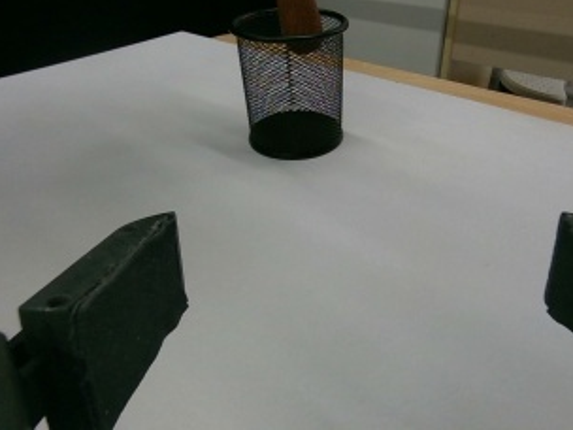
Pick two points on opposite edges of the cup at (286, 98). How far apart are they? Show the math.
True size: about 9.5 cm
Opposite edges: (285, 159), (289, 36)
Size in pixels = sqrt((289 - 285)^2 + (159 - 36)^2) = 123 px
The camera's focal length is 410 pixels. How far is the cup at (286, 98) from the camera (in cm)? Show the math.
Depth = focal length * true size / size in pixels = 410 * 9.5 / 123 = 31.7 cm
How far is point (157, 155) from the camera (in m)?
0.345
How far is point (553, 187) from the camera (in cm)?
29.6
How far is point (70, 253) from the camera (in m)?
0.248
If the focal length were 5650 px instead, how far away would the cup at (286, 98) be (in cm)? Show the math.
Depth = focal length * true size / size in pixels = 5650 * 9.5 / 123 = 436.4 cm
